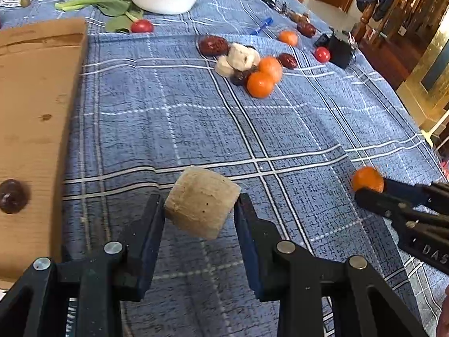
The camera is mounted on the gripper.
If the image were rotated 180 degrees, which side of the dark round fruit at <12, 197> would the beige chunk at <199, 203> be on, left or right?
left

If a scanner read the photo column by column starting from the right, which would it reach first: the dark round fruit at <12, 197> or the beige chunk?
the beige chunk

